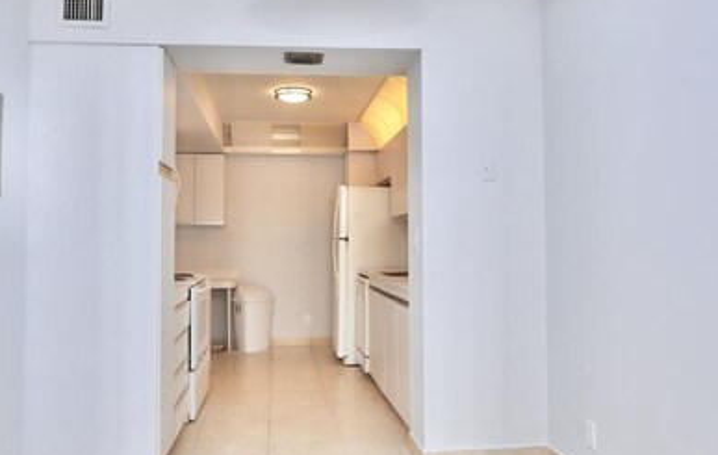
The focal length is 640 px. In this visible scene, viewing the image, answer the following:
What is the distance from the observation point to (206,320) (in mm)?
4451

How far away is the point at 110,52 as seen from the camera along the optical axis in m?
2.88

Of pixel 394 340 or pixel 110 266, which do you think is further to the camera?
pixel 394 340

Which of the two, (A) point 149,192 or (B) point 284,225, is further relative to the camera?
(B) point 284,225

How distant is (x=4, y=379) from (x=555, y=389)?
95.1 inches

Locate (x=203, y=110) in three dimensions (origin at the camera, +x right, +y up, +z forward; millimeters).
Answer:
(-1136, 852, 4581)

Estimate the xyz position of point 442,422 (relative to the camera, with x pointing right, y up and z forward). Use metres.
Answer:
(0.39, -0.91, 3.10)

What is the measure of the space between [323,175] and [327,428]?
3460 mm

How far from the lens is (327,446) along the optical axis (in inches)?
136

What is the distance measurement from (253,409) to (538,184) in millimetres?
2318

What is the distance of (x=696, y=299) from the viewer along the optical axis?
2.05 metres

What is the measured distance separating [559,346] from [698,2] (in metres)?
1.62

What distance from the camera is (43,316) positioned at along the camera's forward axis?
2835mm

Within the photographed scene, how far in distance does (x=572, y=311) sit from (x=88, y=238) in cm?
218

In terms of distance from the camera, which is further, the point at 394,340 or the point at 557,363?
the point at 394,340

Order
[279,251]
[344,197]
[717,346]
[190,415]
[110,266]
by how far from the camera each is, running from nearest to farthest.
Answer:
[717,346] → [110,266] → [190,415] → [344,197] → [279,251]

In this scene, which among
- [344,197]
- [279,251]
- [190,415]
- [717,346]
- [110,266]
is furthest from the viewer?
[279,251]

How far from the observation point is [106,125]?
2874 millimetres

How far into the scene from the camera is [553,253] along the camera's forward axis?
3.05 meters

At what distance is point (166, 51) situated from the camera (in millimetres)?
3001

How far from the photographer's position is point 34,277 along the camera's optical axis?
282 centimetres

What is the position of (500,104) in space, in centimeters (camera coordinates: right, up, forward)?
(69, 60, 312)

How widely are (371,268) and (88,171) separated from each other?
3198 mm
